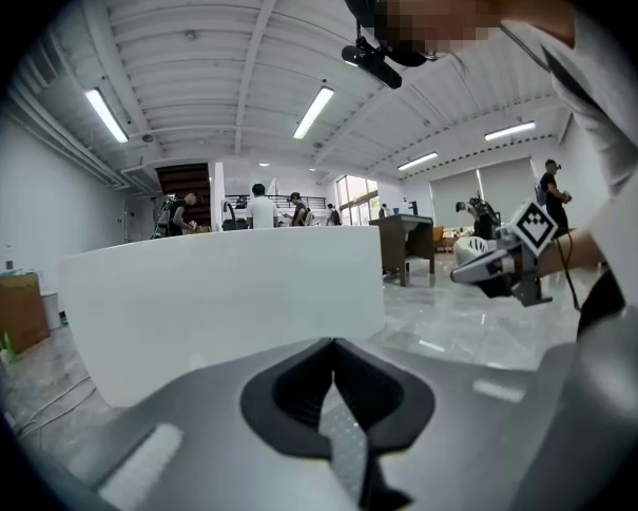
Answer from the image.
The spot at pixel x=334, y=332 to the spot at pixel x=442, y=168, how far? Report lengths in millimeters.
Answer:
5559 mm
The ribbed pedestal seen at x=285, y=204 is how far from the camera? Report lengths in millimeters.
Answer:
I can't find the ribbed pedestal in this picture.
